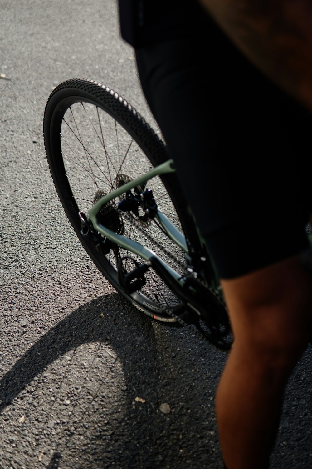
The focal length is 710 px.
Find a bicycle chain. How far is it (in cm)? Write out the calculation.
Location: (180, 264)
Endpoints: (111, 202), (222, 350)
Size in pixels = sqrt((222 - 111)^2 + (350 - 202)^2) = 185 px
True size ≈ 44.5 cm
Depth = focal length * true size / size in pixels = 710 * 44.5 / 185 = 170.8 cm
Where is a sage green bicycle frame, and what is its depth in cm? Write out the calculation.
Location: (158, 216)
Endpoints: (122, 185), (176, 279)
Size in pixels = sqrt((176 - 122)^2 + (279 - 185)^2) = 108 px
True size ≈ 26.0 cm
Depth = focal length * true size / size in pixels = 710 * 26.0 / 108 = 170.9 cm
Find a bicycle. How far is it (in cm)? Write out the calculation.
Location: (131, 208)
Endpoints: (60, 84), (219, 348)
Size in pixels = sqrt((219 - 60)^2 + (348 - 84)^2) = 308 px
True size ≈ 79.5 cm
Depth = focal length * true size / size in pixels = 710 * 79.5 / 308 = 183.3 cm
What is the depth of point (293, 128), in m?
1.327
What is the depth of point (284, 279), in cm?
124.7
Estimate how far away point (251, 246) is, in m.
1.241
